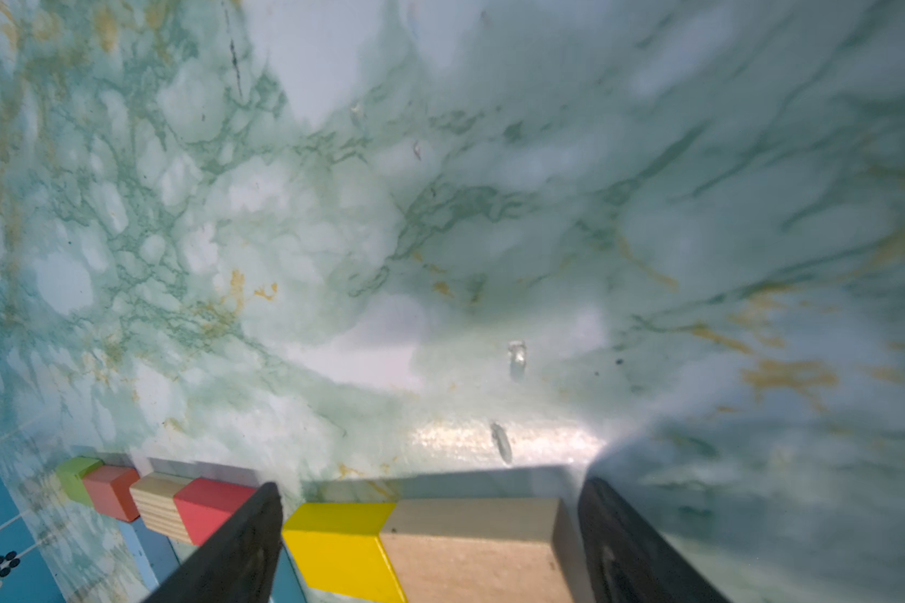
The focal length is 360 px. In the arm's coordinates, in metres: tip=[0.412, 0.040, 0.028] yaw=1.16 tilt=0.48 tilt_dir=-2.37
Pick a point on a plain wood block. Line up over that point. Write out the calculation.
Plain wood block: pixel (478, 562)
Going straight down, the gripper lands at: (454, 451)
Gap right in the picture ≈ 0.014 m
Gap up in the picture ≈ -0.021 m
Picture right, in the arm's axes = (cos(yaw), sin(yaw)) = (cos(1.16), sin(1.16)) = (0.399, 0.917)
Picture up, in the arm's axes = (-sin(yaw), cos(yaw)) = (-0.917, 0.399)
Move = gap right × picture right + gap up × picture up = 0.014 × (0.399, 0.917) + (-0.021) × (-0.917, 0.399) = (0.025, 0.004) m
New position = tip + move = (0.412, 0.040) + (0.025, 0.004) = (0.437, 0.044) m
Distance to move = √(0.025² + 0.004²) = 0.025 m
Lined up before the move (within 0.02 m)? 0.025 ≥ 0.02, so no
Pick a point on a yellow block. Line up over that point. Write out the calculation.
Yellow block: pixel (338, 552)
Going straight down, the gripper lands at: (454, 451)
Gap right in the picture ≈ -0.039 m
Gap up in the picture ≈ -0.046 m
Picture right, in the arm's axes = (cos(yaw), sin(yaw)) = (cos(1.16), sin(1.16)) = (0.399, 0.917)
Picture up, in the arm's axes = (-sin(yaw), cos(yaw)) = (-0.917, 0.399)
Move = gap right × picture right + gap up × picture up = -0.039 × (0.399, 0.917) + (-0.046) × (-0.917, 0.399) = (0.027, -0.054) m
New position = tip + move = (0.412, 0.040) + (0.027, -0.054) = (0.439, -0.014) m
Distance to move = √(0.027² + (-0.054)²) = 0.060 m
Lined up before the move (within 0.02 m)? 0.060 ≥ 0.02, so no
